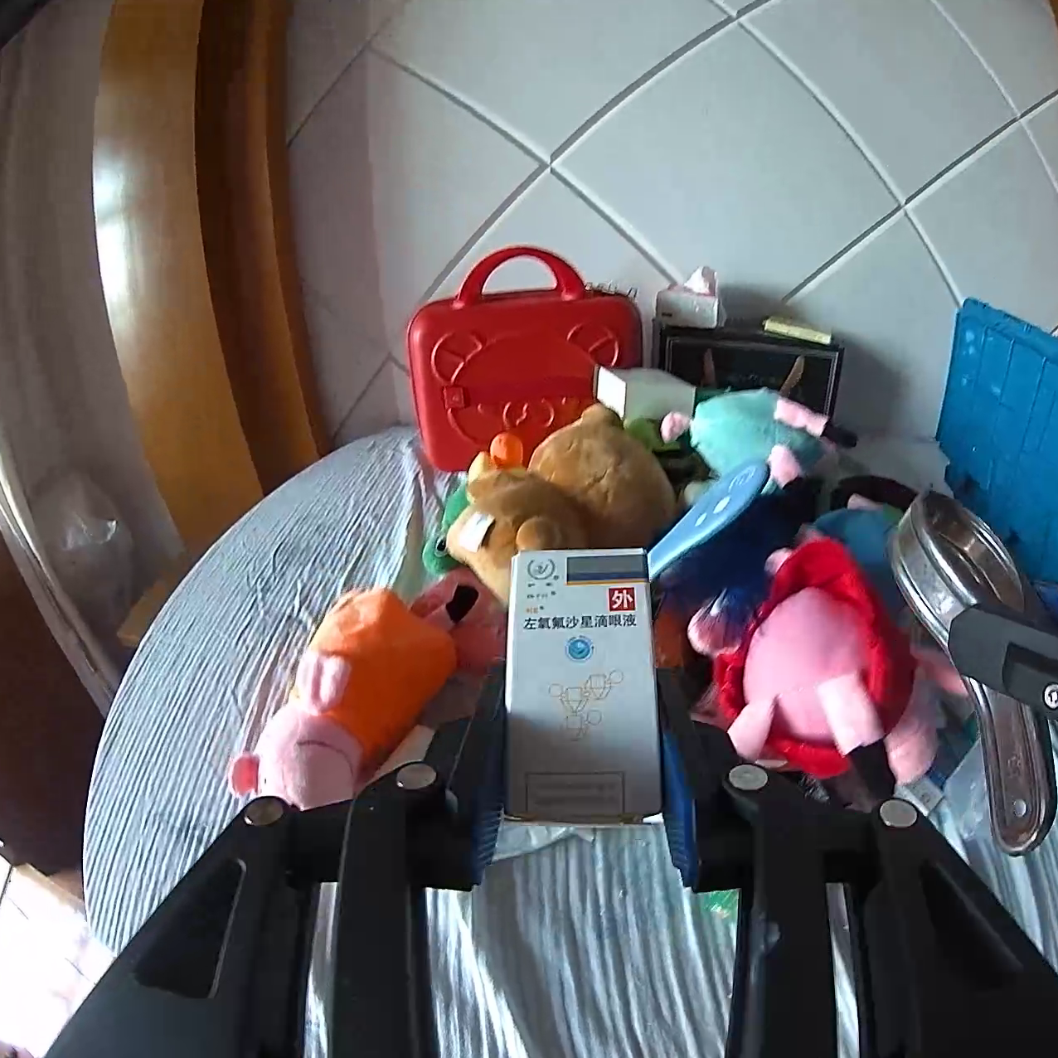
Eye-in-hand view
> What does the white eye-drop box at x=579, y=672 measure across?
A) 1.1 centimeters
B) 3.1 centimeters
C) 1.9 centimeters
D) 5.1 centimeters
B)
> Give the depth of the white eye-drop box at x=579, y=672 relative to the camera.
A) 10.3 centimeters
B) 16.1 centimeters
A)
